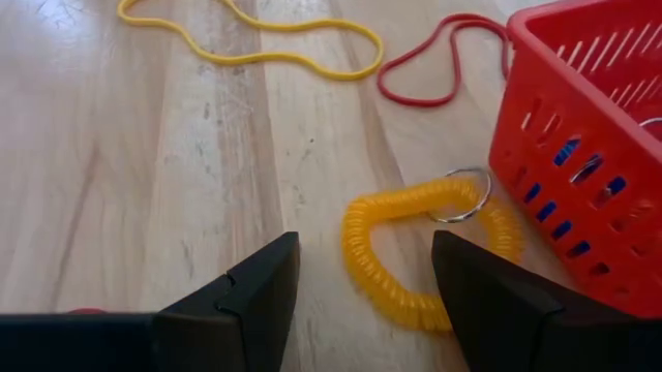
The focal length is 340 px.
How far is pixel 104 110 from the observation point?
134 mm

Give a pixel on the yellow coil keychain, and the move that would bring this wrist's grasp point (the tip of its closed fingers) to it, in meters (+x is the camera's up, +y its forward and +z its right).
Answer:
[414,264], offset (-0.005, -0.006, 0.015)

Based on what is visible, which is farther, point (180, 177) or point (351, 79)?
point (351, 79)

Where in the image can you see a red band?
(434,65)

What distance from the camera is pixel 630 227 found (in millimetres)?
75

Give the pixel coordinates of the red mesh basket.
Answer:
(590, 145)

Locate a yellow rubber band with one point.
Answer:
(251, 41)

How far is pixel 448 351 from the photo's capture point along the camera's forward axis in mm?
91

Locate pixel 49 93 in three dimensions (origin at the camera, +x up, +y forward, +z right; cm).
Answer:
(3.9, 13.8, -11.8)

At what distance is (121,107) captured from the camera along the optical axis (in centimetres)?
13.5

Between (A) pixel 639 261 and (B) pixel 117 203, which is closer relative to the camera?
(A) pixel 639 261

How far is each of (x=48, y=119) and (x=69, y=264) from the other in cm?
6.7

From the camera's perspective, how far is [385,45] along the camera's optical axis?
0.518ft

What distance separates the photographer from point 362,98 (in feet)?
0.459

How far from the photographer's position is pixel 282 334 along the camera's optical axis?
0.283 feet

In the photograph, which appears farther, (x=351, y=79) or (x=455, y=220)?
(x=351, y=79)

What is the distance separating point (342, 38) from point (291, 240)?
0.356 ft

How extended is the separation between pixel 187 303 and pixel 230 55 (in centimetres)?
12.4

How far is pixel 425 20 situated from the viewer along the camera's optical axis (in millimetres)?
169

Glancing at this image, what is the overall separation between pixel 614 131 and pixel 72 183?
0.158m

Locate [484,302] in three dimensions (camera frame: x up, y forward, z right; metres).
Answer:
(-0.026, 0.076, 0.034)
